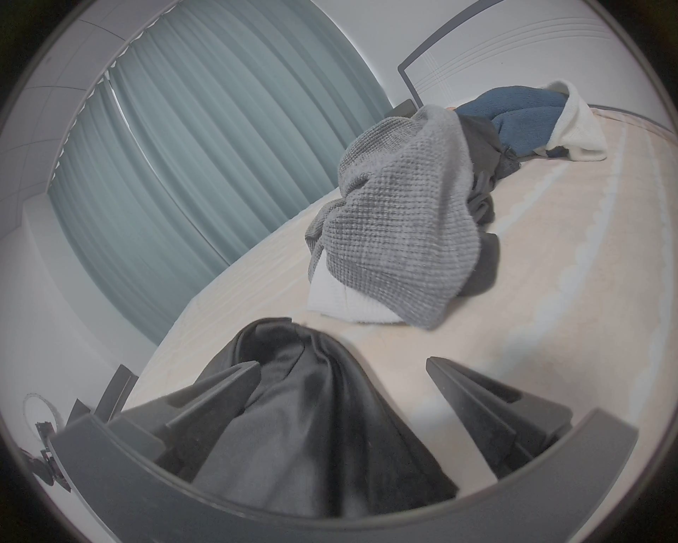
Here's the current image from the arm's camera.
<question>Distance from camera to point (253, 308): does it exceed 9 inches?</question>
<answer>yes</answer>
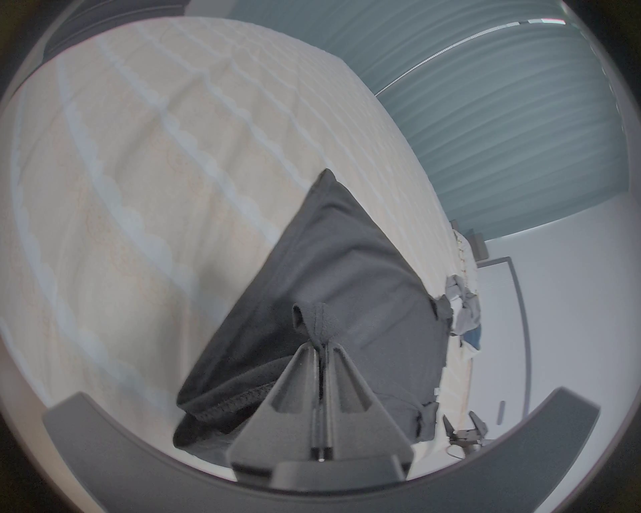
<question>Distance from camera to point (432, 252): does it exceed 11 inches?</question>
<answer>yes</answer>
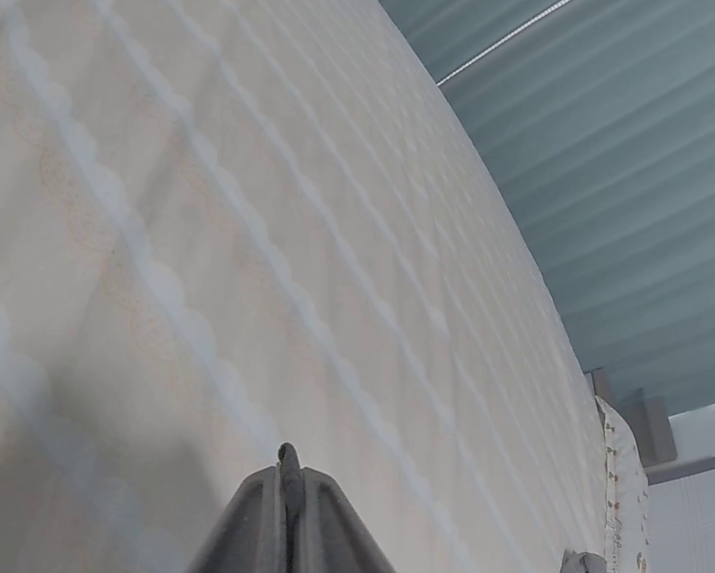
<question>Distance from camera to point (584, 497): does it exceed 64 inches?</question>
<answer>no</answer>
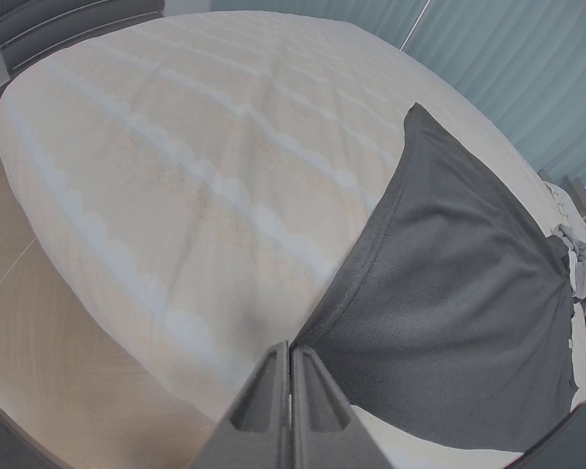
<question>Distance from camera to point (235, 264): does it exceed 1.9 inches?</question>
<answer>yes</answer>
